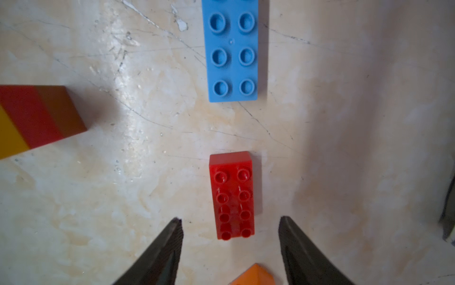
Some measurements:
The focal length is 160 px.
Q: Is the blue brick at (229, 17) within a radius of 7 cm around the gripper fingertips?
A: No.
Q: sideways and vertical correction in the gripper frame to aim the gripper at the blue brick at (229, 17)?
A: Left: 0.1 cm; up: 10.7 cm.
